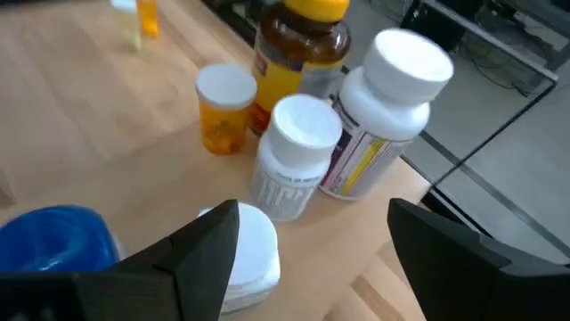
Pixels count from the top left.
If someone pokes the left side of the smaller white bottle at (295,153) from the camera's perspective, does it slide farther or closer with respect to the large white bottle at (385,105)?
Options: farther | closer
closer
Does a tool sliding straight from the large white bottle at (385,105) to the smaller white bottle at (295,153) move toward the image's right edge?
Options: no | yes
no
